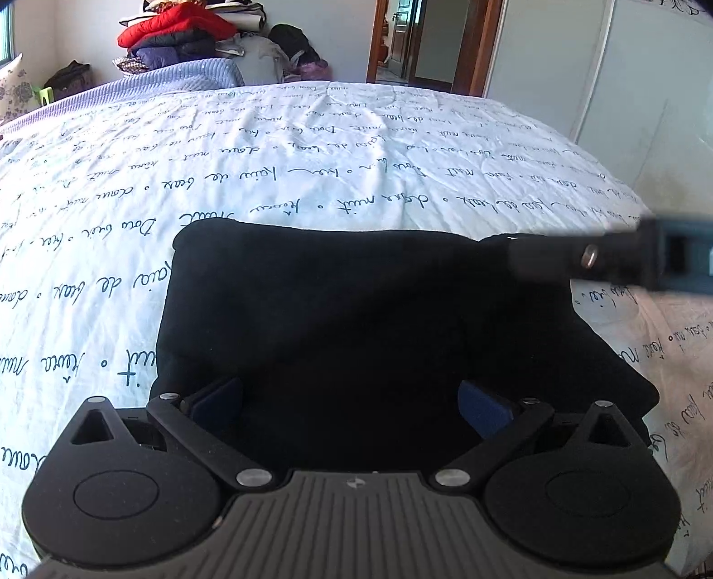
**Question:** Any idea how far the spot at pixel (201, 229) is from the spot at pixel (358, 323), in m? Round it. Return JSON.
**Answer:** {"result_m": 0.12}

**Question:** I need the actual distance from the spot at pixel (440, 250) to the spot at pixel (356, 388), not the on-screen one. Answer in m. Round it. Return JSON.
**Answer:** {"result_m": 0.10}

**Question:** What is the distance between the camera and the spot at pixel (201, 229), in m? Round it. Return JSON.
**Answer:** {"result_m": 0.19}

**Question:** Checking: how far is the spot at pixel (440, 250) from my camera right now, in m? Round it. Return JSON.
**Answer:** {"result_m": 0.19}

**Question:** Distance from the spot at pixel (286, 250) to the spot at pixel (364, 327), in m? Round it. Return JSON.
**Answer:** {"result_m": 0.06}

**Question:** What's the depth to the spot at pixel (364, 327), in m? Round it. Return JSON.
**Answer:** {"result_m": 0.16}

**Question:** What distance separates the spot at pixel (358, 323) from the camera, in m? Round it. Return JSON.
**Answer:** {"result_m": 0.16}

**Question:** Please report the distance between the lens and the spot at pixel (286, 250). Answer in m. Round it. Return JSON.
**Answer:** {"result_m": 0.18}

